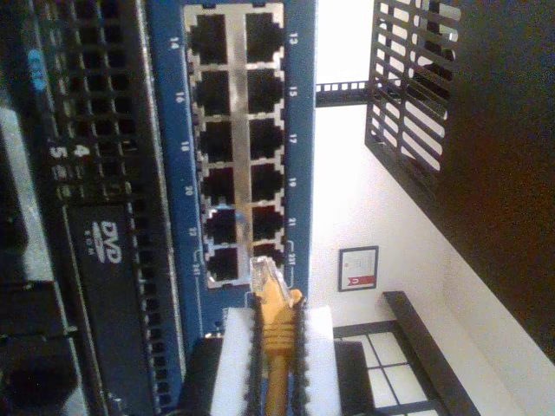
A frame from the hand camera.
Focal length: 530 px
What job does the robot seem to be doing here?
Plugging in a network cable
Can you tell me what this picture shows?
A gripper holds a cable with a clear plug near a panel of network ports, with rack equipment beside it and a room in the background.
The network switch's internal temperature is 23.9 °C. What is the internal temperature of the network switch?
The network switch's internal temperature is 23.9 °C.
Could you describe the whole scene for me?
The view is turned sideways, with a panel of numbered network ports next to black rack equipment that has a DVD drive. A gripper with pale, ridged fingers holds a cable up near the ports. Behind it are a white wall with a framed picture, a dark-framed window and a dark slotted panel.
Tell me whether pixel (x=371, y=319) is closer to the camera than pixel (x=37, y=398). Yes or no?
No.
What's the z-distance of the blue switch at (x=169, y=172) from the camera, in metres? Answer in a sentence.
Along the camera's viewing axis, the blue switch at (x=169, y=172) is 0.152 m out.
